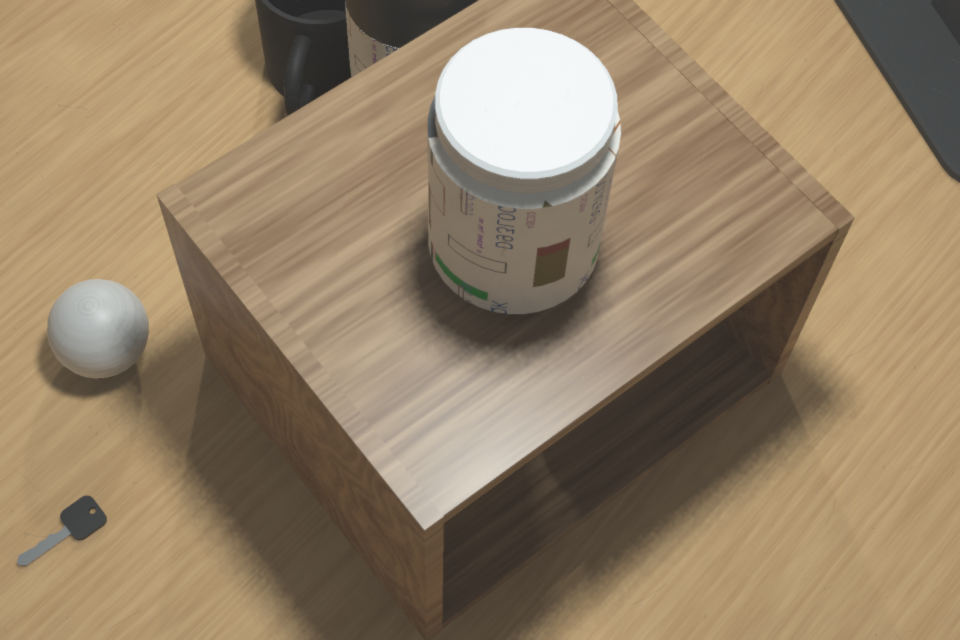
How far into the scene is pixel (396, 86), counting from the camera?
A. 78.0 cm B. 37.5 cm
A. 78.0 cm
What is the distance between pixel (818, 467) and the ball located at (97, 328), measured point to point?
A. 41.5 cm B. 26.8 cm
A. 41.5 cm
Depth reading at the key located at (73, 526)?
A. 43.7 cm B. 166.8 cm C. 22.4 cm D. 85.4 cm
D. 85.4 cm
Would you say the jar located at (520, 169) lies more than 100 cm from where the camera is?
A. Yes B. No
B. No
